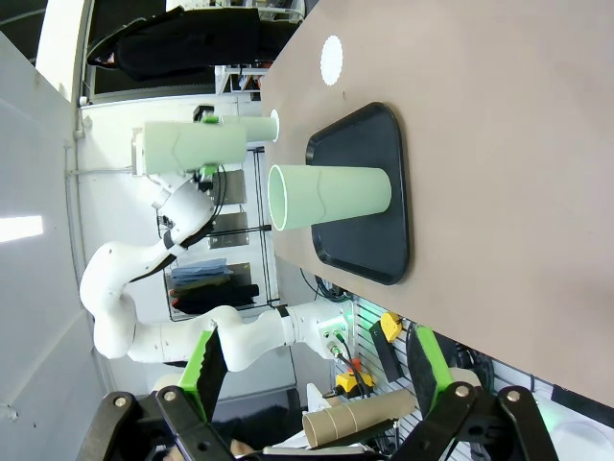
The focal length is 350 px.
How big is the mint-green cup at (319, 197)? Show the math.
Real span ~ 17.2 cm
Edge pixels: (269, 197), (390, 197)
Apparent span = 390 - 269 = 121 px
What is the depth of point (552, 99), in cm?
22.5
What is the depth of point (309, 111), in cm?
72.2
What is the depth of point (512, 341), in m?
0.30
